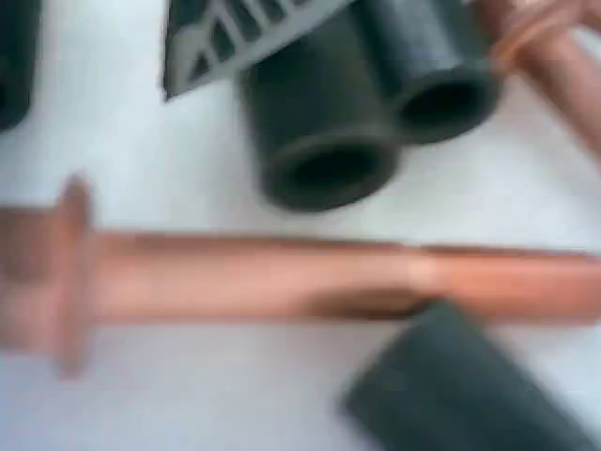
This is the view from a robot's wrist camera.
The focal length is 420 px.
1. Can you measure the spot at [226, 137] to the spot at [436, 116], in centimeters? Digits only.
6.2
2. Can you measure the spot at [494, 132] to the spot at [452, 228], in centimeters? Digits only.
3.3
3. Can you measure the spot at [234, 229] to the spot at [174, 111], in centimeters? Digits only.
4.1
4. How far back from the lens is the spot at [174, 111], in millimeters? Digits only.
123
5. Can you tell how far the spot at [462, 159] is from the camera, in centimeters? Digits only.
13.0
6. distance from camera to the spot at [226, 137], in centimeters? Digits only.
12.7
